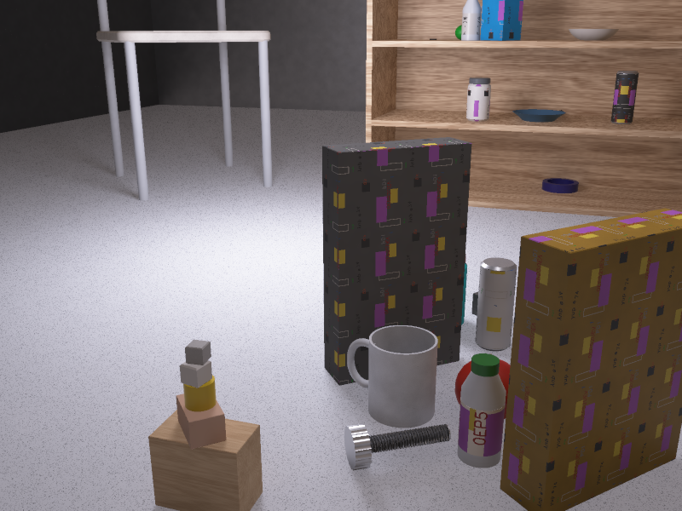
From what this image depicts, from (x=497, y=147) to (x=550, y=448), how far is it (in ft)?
5.098

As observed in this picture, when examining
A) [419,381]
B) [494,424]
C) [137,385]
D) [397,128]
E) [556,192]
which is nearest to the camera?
[494,424]

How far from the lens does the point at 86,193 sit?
2.032m

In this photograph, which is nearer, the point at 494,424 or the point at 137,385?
the point at 494,424

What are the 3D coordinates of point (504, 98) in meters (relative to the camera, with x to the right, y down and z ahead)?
(0.486, -0.469, 2.036)

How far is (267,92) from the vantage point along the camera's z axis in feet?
6.645

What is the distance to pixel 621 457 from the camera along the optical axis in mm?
712

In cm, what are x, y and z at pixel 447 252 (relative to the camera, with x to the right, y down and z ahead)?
(14.5, -0.4, 93.4)

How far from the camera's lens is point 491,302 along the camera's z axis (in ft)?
3.292

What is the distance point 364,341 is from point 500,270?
24.9 cm

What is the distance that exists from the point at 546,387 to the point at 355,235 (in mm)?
328

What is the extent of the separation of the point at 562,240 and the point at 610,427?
212 mm

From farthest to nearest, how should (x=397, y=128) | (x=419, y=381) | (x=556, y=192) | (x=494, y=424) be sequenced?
(x=397, y=128), (x=556, y=192), (x=419, y=381), (x=494, y=424)

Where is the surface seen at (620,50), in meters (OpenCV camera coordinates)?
(0.777, -0.571, 1.903)

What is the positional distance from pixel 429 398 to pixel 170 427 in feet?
1.038

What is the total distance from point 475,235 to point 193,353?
1077 mm

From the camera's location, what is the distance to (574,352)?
2.046ft

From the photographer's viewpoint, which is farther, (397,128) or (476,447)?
(397,128)

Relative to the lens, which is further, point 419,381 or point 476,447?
point 419,381

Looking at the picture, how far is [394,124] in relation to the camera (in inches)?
73.71

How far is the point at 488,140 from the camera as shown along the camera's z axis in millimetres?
2087

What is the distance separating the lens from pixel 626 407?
2.267 ft

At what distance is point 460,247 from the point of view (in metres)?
0.940
